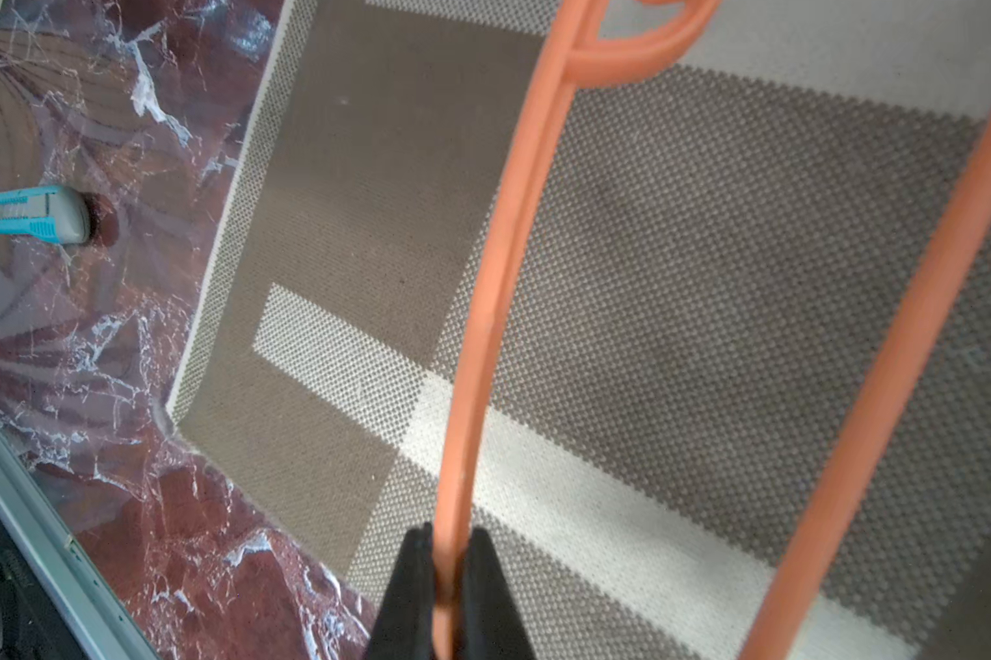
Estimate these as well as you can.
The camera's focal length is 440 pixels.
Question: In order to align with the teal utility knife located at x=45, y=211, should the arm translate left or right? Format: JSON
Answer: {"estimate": "left"}

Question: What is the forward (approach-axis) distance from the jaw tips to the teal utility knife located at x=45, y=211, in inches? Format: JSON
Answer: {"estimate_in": 8.1}

